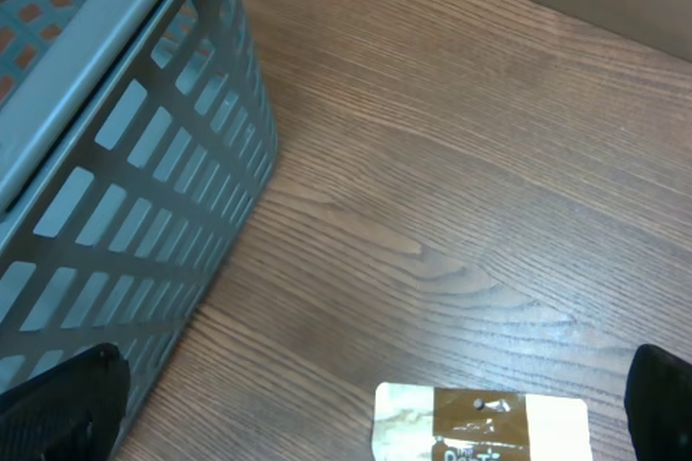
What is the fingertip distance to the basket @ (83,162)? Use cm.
11.7
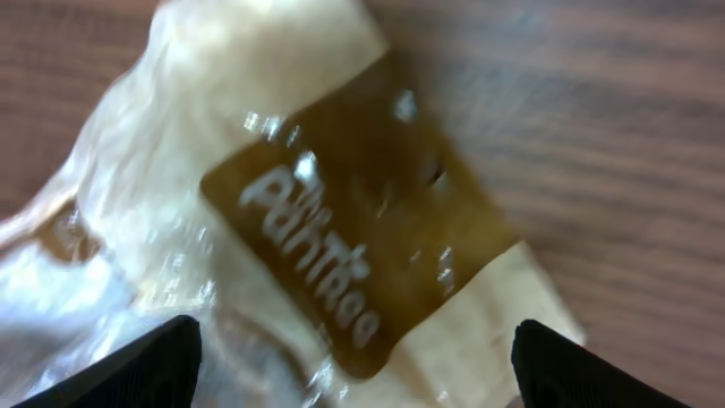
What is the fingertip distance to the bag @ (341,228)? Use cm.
3.3
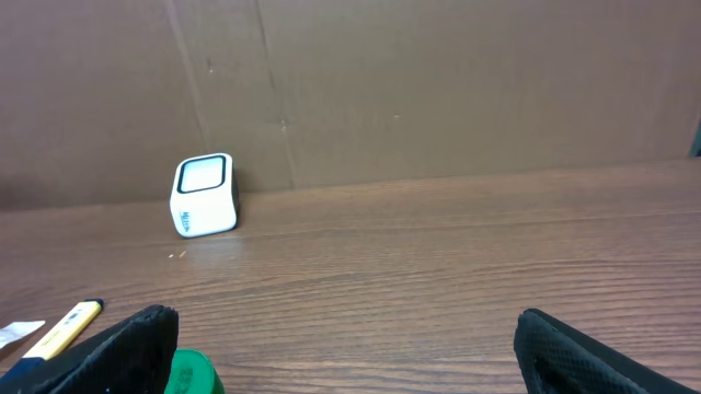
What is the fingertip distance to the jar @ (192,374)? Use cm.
16.3
